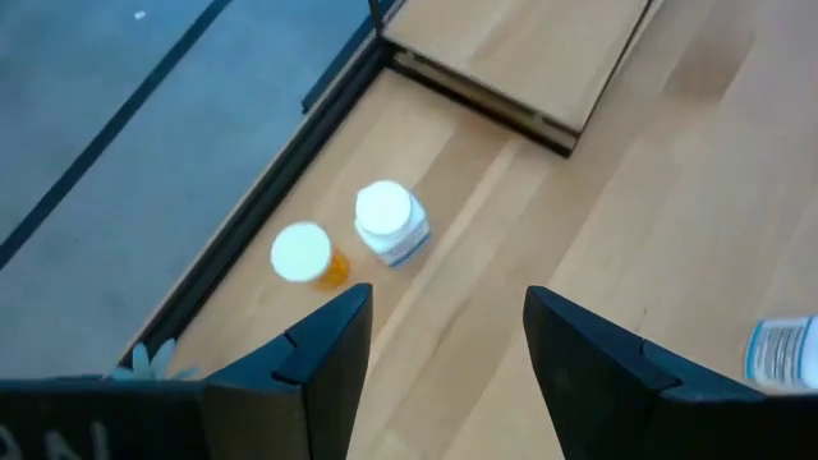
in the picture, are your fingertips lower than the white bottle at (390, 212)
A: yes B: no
A
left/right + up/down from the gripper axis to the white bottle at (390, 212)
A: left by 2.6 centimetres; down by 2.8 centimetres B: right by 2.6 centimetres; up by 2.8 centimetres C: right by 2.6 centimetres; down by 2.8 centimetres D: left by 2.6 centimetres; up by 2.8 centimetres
A
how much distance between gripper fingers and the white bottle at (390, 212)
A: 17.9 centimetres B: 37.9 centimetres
A
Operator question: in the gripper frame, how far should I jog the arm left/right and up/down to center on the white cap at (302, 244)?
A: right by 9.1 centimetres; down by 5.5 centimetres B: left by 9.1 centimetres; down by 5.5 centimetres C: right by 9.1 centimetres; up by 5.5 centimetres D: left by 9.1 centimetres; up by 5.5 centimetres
B
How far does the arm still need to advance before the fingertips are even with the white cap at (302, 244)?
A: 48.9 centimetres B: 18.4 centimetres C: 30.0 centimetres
B
